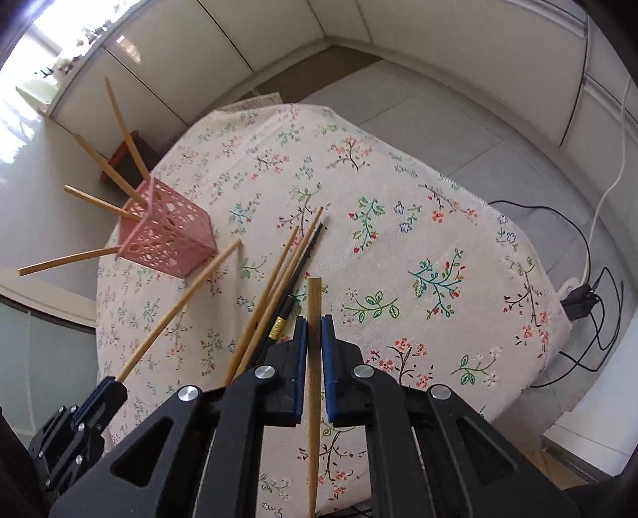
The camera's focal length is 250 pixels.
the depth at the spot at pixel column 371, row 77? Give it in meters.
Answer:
0.70m
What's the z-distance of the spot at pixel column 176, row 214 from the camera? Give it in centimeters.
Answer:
23cm
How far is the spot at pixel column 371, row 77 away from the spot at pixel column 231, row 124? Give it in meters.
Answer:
0.63m
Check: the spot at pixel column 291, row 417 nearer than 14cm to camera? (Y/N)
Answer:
Y
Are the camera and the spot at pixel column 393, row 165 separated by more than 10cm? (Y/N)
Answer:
Y
